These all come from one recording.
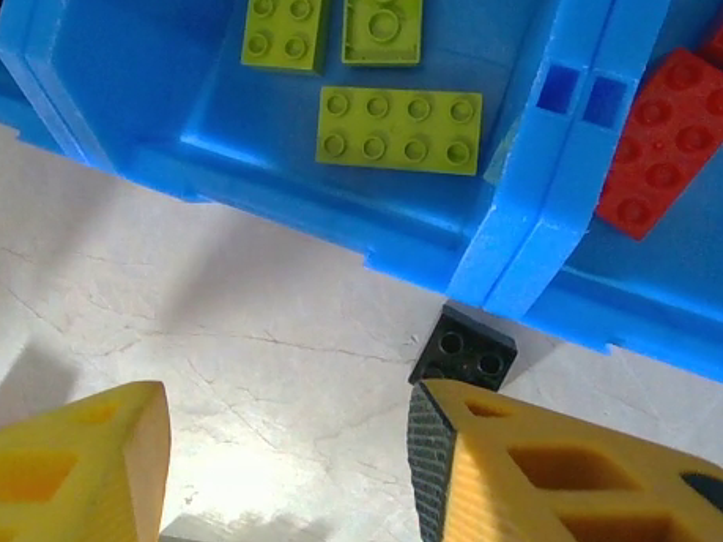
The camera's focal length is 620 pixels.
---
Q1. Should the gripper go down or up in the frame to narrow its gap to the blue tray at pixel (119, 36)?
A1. up

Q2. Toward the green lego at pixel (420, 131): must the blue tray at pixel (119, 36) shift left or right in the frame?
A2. right

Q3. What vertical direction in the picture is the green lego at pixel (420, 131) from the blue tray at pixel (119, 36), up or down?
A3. down

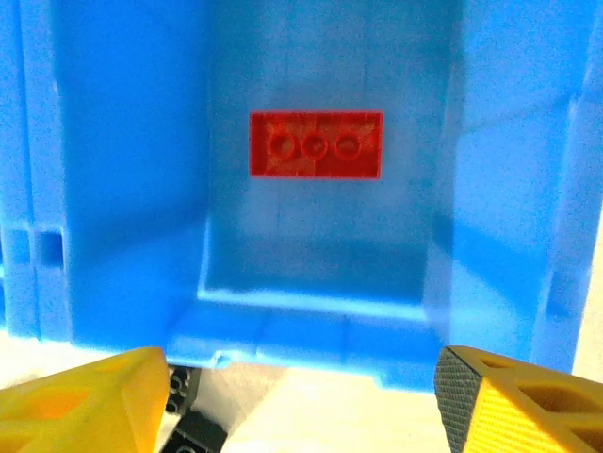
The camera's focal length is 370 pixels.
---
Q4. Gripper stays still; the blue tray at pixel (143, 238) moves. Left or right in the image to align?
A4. right

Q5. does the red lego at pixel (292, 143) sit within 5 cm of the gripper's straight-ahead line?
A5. Yes

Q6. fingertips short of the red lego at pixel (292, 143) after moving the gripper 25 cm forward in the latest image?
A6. No

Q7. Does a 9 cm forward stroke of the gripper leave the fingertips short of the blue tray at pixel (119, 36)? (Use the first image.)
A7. Yes

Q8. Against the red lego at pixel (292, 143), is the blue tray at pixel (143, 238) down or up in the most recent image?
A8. down

